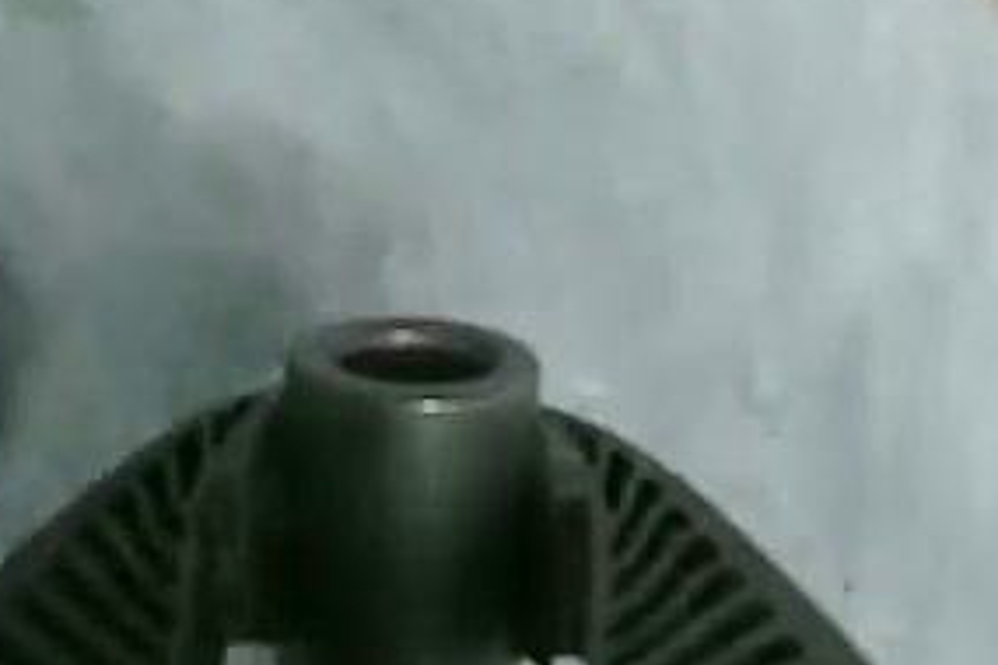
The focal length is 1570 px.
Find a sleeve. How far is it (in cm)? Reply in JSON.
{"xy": [400, 656], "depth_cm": 11.0}
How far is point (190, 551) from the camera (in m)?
0.103
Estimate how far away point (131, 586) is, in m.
0.100
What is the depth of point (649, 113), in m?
0.226
